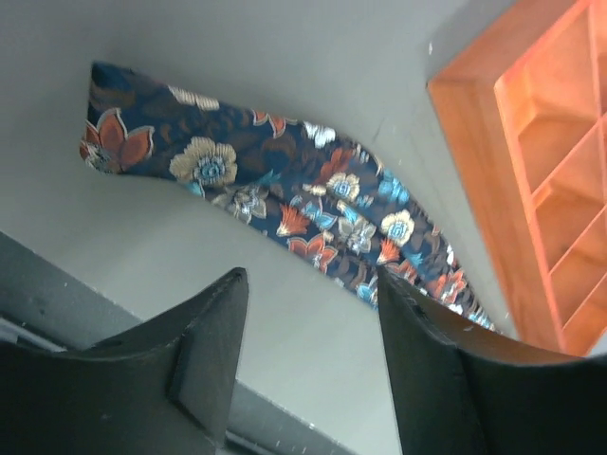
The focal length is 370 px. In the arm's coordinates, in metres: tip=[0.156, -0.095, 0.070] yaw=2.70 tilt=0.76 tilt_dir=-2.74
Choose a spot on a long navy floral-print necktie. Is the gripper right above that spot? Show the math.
Long navy floral-print necktie: at (300, 182)
Spot straight below the gripper: (250, 231)
Offset right in the image ≈ 0.024 m
Offset up in the image ≈ 0.026 m
Image right, in the arm's axes = (cos(yaw), sin(yaw)) = (cos(2.70), sin(2.70)) = (-0.904, 0.427)
Image up, in the arm's axes = (-sin(yaw), cos(yaw)) = (-0.427, -0.904)
Move = offset right * image right + offset up * image up = 0.024 * (-0.904, 0.427) + 0.026 * (-0.427, -0.904) = (-0.033, -0.013) m
Target = tip + move = (0.156, -0.095) + (-0.033, -0.013) = (0.123, -0.108) m
Length of the move = sqrt((-0.033)^2 + (-0.013)^2) = 0.035 m
Lined up (within 0.02 m)? 0.035 >= 0.02, so no
